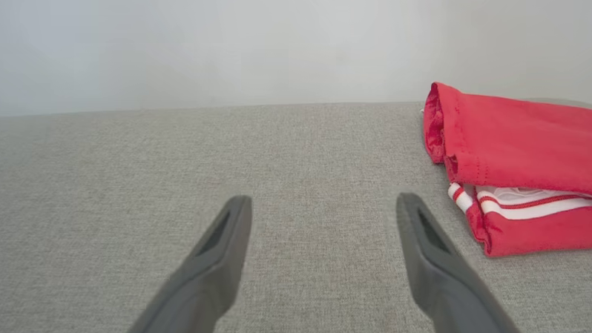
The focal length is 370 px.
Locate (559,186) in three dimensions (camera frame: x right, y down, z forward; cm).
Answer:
(15.7, 1.1, 19.8)

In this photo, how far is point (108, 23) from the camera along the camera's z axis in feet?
1.698

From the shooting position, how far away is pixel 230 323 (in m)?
0.171

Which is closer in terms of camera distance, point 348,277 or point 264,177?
point 348,277

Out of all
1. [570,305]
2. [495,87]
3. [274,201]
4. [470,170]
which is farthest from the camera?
[495,87]

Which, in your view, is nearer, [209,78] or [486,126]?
[486,126]

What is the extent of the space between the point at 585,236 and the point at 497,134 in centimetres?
9.2

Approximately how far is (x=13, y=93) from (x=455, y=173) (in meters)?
0.638

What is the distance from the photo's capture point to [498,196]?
206mm

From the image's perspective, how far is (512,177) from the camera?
20.4 cm

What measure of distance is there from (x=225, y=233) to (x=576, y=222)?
20.7cm

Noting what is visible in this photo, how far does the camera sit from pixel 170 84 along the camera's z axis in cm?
55.6

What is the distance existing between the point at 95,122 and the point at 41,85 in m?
0.257

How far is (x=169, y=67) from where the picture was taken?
54.2cm

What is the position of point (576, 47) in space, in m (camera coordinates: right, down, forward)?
(0.399, -0.172, 0.481)

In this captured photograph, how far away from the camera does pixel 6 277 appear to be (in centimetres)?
20.6

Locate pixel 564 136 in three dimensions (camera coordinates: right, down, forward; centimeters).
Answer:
(19.3, -2.3, 24.0)

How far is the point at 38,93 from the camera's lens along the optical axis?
574 millimetres

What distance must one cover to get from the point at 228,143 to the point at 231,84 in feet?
0.843

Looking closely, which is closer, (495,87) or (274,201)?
(274,201)

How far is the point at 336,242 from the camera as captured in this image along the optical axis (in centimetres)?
20.7

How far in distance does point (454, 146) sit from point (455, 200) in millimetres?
49

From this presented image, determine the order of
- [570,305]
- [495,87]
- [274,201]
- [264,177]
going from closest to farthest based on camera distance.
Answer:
1. [570,305]
2. [274,201]
3. [264,177]
4. [495,87]
